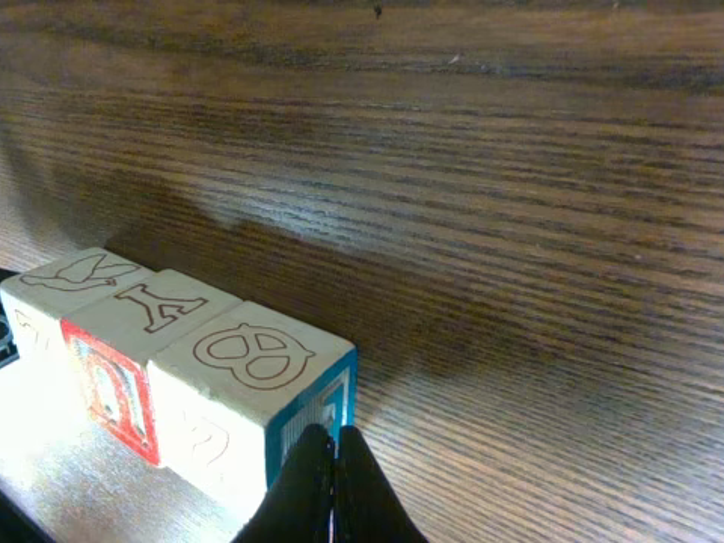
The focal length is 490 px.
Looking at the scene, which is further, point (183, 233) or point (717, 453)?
point (183, 233)

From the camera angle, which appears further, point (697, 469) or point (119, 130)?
point (119, 130)

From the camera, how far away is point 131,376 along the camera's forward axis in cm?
9.9

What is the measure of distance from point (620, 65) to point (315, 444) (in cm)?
7.0

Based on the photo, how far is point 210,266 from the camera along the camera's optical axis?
11.9cm

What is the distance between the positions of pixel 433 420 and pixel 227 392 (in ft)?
0.14

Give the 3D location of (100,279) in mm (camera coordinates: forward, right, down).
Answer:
(122, -68, 2)

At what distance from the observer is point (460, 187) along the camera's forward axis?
0.260 ft

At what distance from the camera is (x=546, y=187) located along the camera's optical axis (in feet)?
0.24

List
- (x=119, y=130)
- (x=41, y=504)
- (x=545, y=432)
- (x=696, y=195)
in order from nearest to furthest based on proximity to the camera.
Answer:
(x=696, y=195), (x=545, y=432), (x=119, y=130), (x=41, y=504)

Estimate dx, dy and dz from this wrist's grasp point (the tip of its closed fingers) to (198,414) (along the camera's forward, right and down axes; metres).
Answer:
(-0.004, -0.024, -0.008)

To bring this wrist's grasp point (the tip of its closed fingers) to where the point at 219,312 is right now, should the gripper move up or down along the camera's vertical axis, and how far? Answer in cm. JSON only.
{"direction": "up", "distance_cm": 2.5}

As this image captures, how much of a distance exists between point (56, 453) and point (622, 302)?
27.6cm

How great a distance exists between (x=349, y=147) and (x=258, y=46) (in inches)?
1.01

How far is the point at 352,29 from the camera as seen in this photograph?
0.08m

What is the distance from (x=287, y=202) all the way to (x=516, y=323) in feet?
0.16

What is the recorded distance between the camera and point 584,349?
79mm

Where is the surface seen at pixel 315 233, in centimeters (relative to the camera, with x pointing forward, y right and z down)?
(9.8, -0.9, -0.8)

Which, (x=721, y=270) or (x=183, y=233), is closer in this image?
(x=721, y=270)

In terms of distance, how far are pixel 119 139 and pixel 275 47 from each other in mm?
57

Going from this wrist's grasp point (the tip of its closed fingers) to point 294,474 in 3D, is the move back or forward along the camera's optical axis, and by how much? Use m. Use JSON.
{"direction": "back", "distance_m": 0.024}

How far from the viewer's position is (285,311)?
0.11 m

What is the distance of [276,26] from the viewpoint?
85 mm

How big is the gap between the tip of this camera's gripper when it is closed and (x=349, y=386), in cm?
1.4

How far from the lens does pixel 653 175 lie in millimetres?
65

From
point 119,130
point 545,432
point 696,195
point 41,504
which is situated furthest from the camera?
point 41,504

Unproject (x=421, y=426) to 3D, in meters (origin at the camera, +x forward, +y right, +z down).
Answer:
(0.103, 0.012, 0.032)
